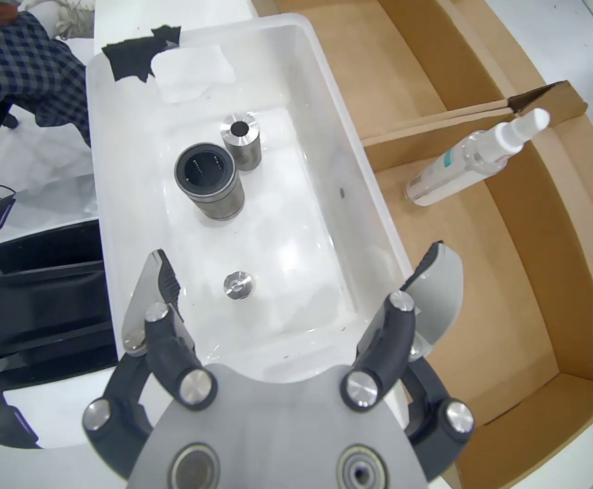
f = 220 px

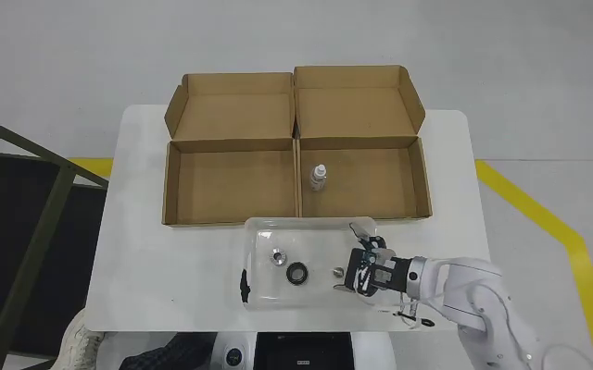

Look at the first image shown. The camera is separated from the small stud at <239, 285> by 19.0 cm.
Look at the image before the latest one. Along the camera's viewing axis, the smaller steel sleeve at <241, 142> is 21.3 cm out.
